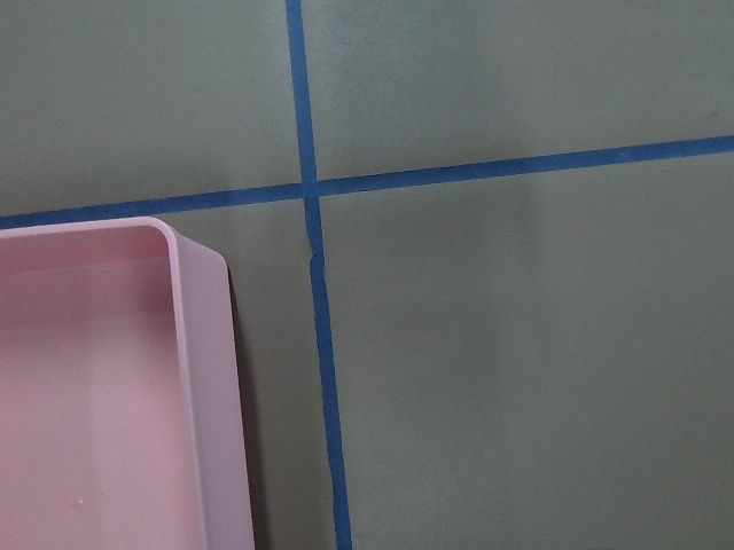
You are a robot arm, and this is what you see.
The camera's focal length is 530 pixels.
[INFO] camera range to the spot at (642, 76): 341 mm
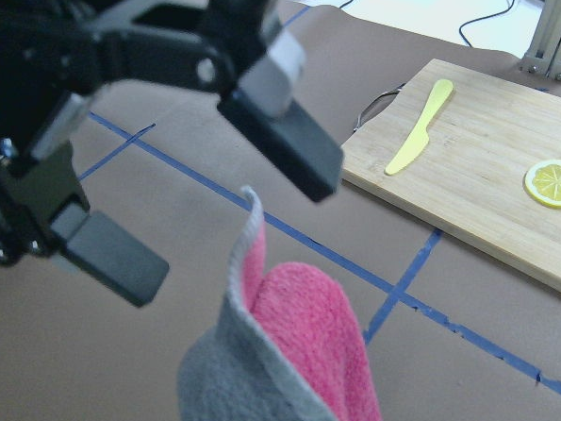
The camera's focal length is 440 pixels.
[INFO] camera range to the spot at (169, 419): 353 mm
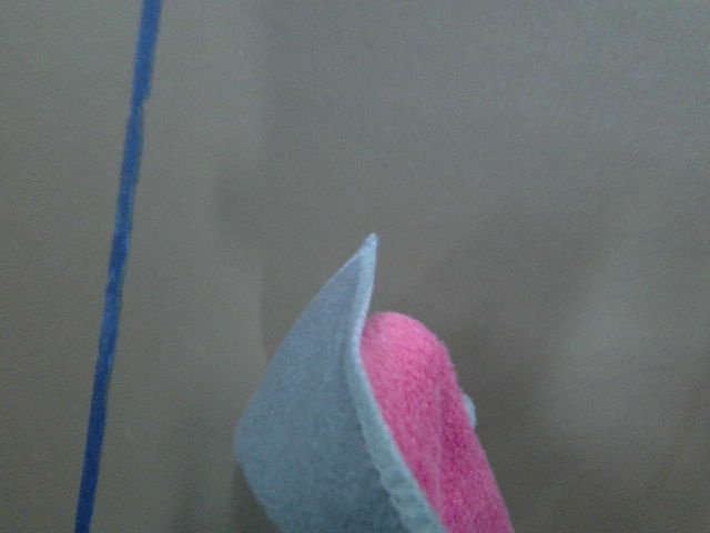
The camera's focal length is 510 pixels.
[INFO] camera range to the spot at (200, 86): 230 mm
